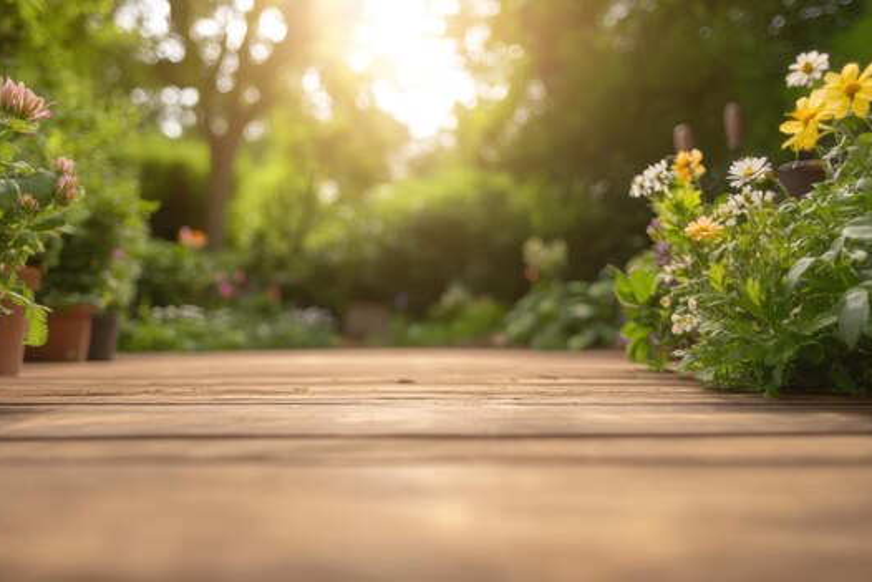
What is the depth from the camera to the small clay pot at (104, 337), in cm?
375.6
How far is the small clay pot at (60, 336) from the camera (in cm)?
346.9
